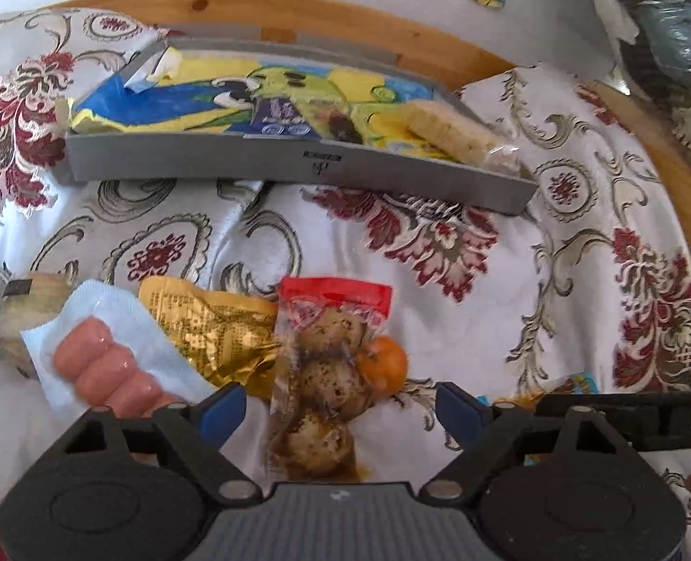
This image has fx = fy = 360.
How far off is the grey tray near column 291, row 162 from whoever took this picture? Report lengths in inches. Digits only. 8.2
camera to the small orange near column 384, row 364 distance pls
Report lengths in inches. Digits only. 6.8
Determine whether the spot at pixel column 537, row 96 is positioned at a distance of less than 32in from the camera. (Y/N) Y
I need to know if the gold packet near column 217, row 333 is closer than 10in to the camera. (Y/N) Y
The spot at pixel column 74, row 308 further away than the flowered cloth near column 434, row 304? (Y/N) N
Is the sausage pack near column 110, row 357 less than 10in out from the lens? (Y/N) Y
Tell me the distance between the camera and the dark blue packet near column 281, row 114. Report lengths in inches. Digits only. 8.3
